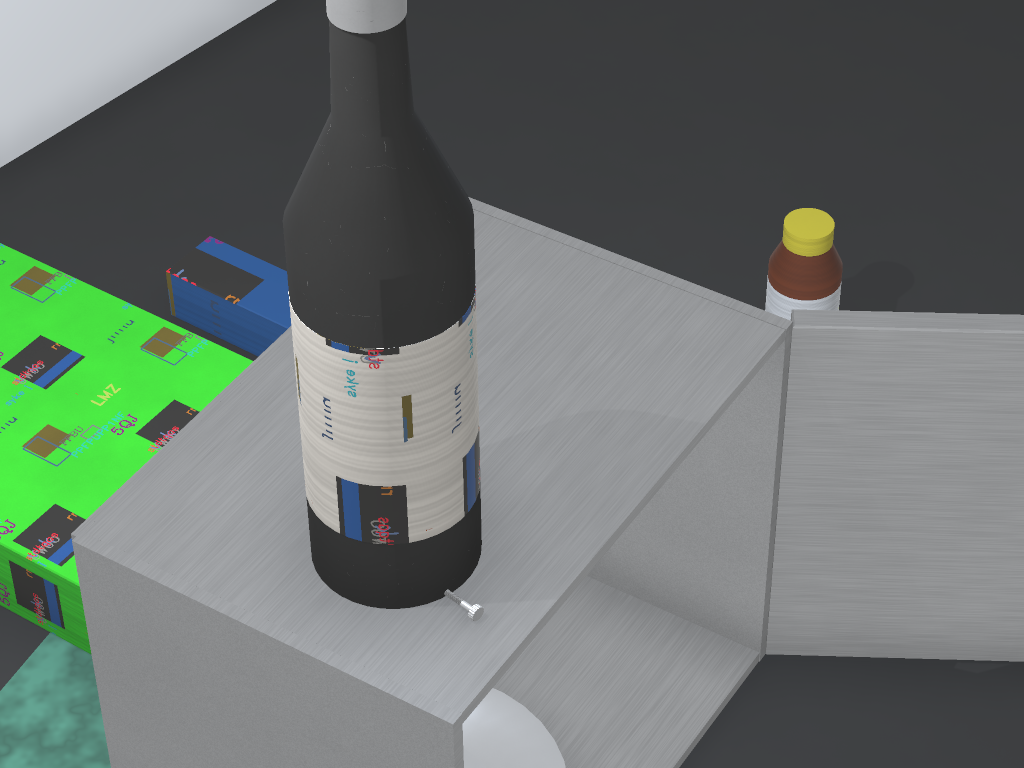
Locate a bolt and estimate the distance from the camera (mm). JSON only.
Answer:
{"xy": [472, 610], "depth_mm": 1127}

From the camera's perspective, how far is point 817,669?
4.685 feet

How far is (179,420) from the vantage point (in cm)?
149.9

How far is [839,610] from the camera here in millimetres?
1406

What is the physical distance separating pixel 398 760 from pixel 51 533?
0.375 m

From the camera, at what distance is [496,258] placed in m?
1.316

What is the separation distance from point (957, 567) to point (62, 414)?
1.687 ft

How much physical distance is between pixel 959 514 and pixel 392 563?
368 millimetres

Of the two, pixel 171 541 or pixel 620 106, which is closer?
pixel 171 541

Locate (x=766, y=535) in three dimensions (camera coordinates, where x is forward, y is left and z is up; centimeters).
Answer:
(136.8, -13.3, -7.9)

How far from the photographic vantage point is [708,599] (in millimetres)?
1425

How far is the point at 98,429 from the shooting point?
1494 mm

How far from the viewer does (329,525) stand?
1.118 m

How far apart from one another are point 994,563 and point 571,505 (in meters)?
0.300

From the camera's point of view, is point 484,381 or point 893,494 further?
point 893,494

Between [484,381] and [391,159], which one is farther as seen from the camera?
[484,381]

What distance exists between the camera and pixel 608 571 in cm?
145.9

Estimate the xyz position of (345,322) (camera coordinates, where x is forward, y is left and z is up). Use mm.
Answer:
(1031, 66, 24)
